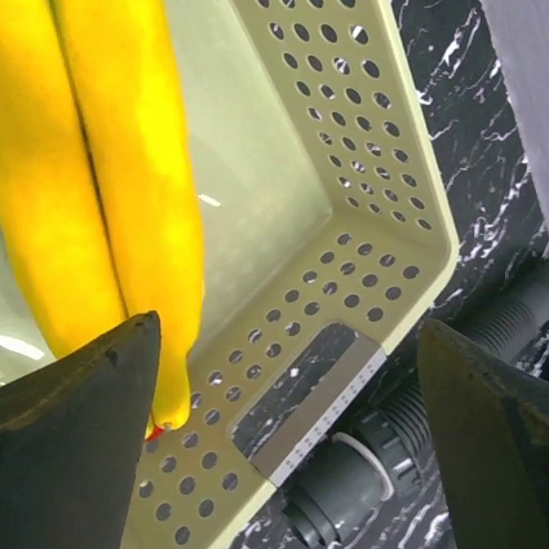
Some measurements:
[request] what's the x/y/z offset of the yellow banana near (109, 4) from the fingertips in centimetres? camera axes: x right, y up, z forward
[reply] -5.4, 9.6, 1.8
